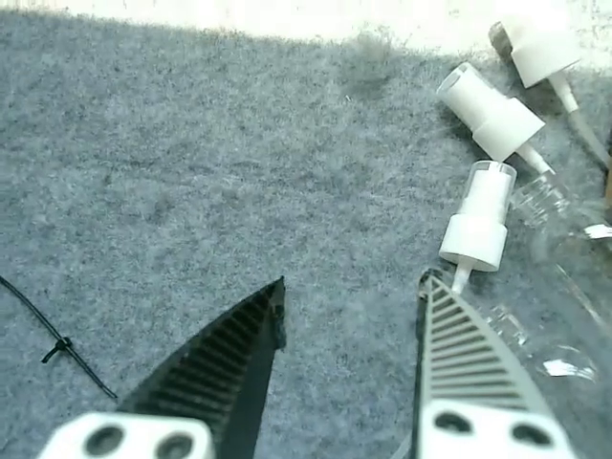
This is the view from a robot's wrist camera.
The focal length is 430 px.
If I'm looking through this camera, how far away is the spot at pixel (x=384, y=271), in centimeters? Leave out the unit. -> 18
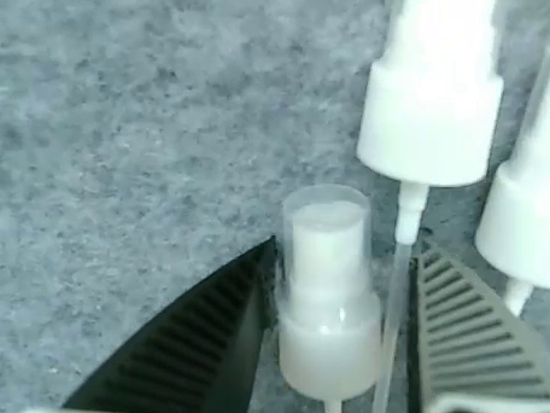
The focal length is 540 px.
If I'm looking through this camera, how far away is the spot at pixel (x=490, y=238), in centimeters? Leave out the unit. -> 10
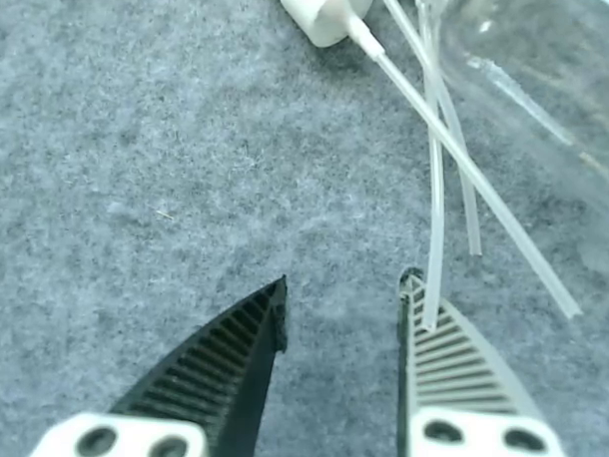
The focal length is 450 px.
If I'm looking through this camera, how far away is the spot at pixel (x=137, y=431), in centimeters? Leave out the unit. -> 8
